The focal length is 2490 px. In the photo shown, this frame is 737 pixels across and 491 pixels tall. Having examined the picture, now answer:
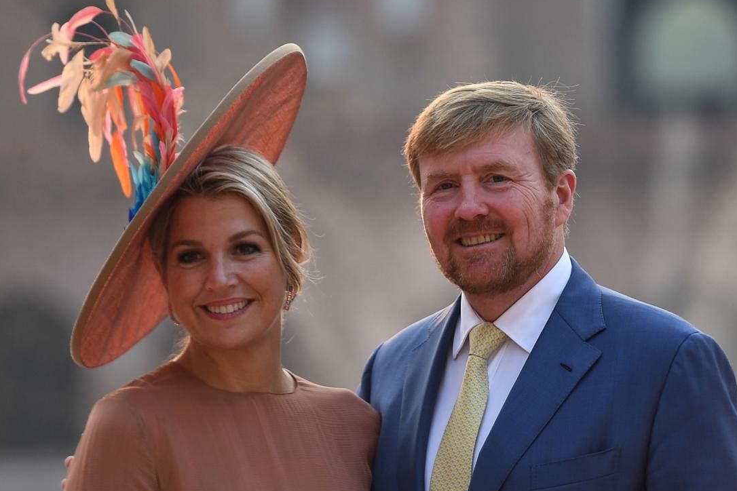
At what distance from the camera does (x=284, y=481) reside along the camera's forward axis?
19.5ft

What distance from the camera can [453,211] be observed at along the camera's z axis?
6.11 meters

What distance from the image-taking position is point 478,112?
6110 mm

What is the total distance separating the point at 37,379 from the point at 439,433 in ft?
68.6

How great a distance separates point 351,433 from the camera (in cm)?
646

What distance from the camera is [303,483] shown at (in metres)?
6.00

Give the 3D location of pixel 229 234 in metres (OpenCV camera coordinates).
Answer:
(-0.33, -0.03, 5.96)

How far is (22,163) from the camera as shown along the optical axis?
2694 cm

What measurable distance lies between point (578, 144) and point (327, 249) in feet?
9.88

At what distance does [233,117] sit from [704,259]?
2182cm

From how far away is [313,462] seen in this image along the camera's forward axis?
20.1 ft

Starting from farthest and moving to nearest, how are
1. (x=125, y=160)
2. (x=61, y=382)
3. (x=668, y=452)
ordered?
(x=61, y=382)
(x=125, y=160)
(x=668, y=452)

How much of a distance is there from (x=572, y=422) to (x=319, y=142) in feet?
71.4

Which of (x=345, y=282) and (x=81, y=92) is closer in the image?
(x=81, y=92)

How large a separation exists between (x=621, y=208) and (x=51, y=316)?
21.2 feet

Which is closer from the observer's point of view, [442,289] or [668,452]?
[668,452]

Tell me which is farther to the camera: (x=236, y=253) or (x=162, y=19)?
(x=162, y=19)

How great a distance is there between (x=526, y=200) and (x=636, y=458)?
86 centimetres

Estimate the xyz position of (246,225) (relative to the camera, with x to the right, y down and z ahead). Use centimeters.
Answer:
(-29, -5, 599)

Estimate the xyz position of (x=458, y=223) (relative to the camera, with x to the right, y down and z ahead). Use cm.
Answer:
(22, -5, 611)

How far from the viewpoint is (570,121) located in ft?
21.4

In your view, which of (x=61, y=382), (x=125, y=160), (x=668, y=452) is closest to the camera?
(x=668, y=452)

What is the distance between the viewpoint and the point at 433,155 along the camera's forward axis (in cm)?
620
